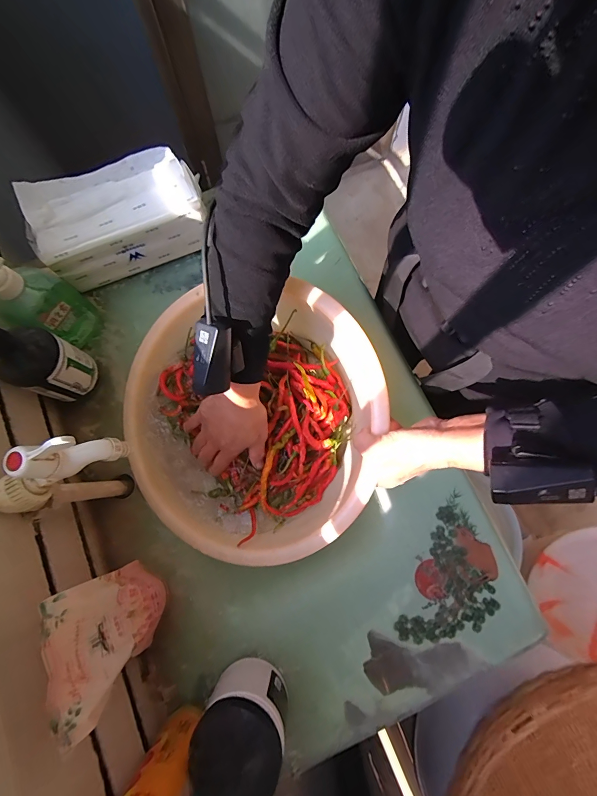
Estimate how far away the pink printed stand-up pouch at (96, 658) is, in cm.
36.0
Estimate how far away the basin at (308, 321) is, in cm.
43.3
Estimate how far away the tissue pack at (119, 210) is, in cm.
49.9
